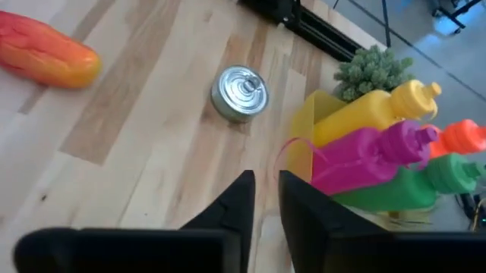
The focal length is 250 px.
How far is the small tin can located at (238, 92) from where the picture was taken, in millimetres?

369mm

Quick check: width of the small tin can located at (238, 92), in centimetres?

7.9cm

